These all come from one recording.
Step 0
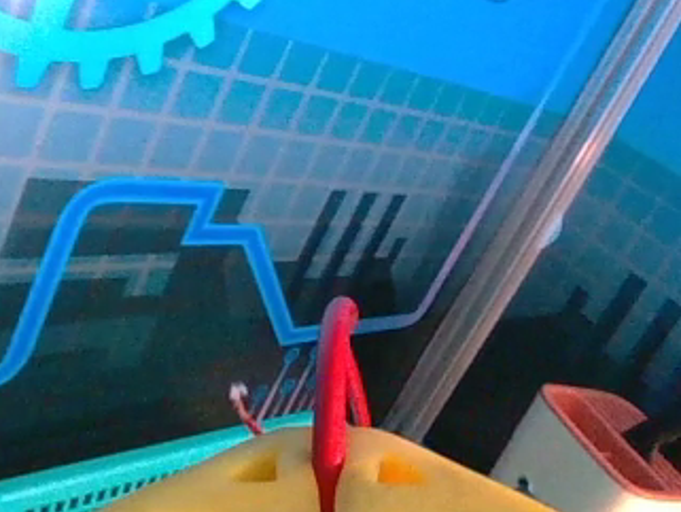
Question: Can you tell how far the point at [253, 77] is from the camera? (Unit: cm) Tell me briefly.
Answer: Estimated at 51.0 centimeters.

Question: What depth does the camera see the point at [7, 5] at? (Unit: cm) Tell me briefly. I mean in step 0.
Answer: Looks like 36.9 centimeters.

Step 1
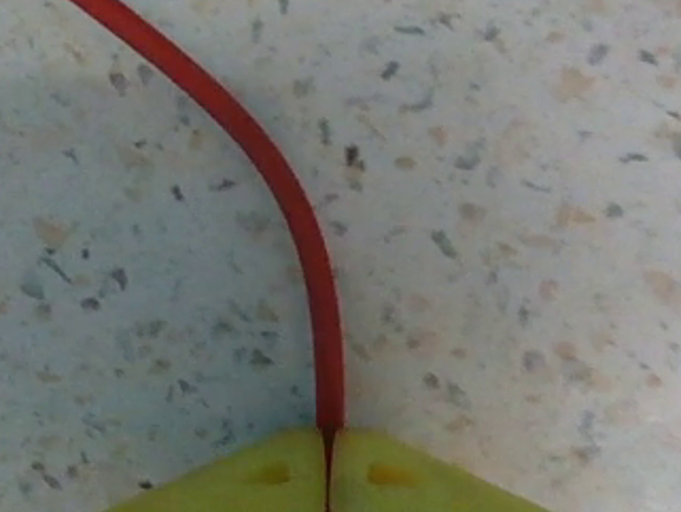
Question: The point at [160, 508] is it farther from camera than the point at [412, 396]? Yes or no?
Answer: no

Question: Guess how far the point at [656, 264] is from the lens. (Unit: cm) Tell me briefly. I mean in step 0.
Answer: Roughly 82.8 centimeters from the viewpoint.

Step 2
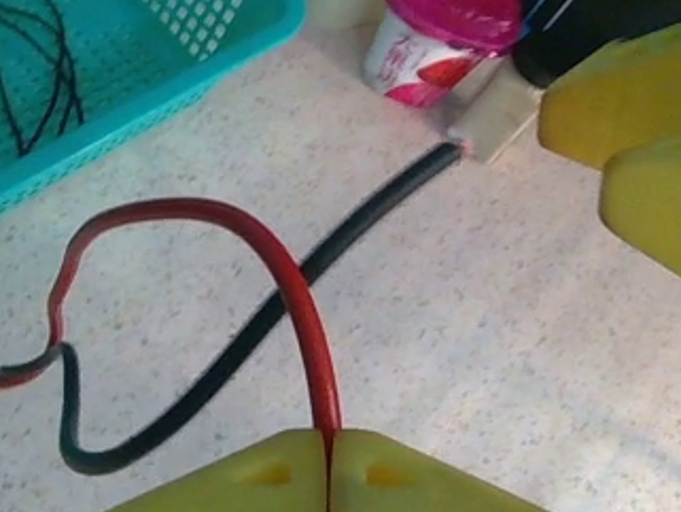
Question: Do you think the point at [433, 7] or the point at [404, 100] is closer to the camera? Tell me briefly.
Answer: The closer one is the point at [433, 7].

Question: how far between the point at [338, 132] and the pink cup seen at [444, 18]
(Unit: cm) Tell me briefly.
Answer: Around 11.4 centimeters, point to point.

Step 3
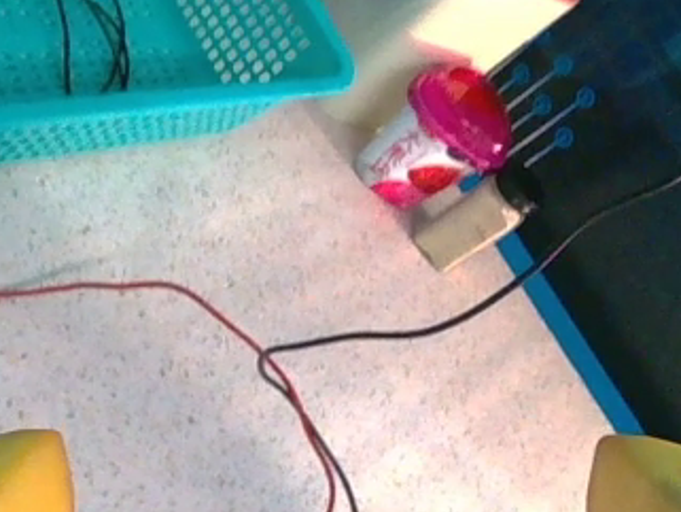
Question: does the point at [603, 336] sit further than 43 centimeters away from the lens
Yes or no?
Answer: yes

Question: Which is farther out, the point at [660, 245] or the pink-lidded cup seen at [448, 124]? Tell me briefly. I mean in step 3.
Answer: The point at [660, 245] sits farther back.

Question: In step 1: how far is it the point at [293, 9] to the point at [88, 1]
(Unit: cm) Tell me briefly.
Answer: The distance is about 2.4 centimeters.

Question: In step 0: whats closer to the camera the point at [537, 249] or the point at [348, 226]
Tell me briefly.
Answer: The point at [348, 226] is nearer the lens.

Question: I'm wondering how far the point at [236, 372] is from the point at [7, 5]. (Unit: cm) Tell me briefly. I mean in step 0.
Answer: Approximately 40.0 centimeters.

